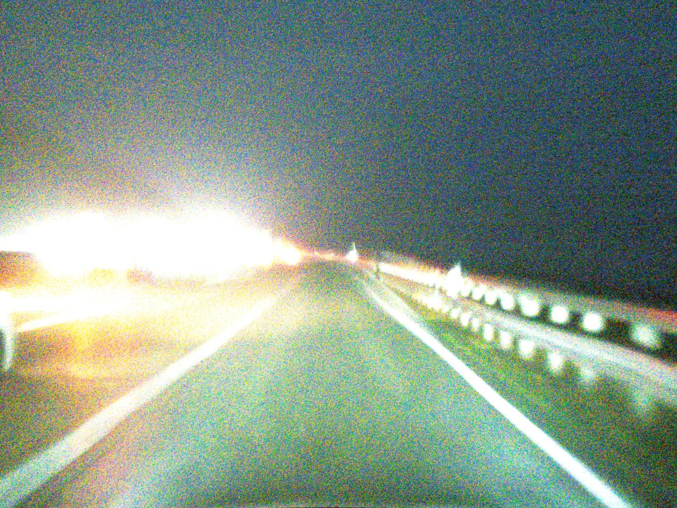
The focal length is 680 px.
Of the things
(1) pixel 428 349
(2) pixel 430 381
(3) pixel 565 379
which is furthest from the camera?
(1) pixel 428 349

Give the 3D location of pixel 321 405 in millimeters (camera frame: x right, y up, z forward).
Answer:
(-176, -1461, 6934)

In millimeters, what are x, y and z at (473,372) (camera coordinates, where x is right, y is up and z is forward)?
(1822, -1520, 9263)

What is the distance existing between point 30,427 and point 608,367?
5486 mm

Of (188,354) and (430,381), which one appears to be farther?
(188,354)

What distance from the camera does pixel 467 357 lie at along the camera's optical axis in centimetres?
1056

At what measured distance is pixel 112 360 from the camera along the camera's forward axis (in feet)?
30.0

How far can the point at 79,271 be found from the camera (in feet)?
79.4

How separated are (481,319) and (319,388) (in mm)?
7969

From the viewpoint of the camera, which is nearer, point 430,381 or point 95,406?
point 95,406

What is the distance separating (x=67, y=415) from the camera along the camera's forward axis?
6.19 metres

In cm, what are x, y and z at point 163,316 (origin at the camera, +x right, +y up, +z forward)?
(-392, -133, 1523)

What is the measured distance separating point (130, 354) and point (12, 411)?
345 centimetres

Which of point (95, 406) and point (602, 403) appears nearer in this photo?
point (95, 406)

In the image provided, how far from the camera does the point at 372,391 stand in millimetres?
7662

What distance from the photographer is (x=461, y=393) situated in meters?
7.81

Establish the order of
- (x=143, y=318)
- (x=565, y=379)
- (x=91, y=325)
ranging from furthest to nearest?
(x=143, y=318), (x=91, y=325), (x=565, y=379)

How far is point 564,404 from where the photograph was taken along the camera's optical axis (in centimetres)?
736

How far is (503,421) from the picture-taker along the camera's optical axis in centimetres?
663

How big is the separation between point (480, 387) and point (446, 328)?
21.2 ft

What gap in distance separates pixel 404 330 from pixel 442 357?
10.9ft

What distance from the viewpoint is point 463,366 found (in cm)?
971

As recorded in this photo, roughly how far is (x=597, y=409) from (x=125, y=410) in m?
4.88
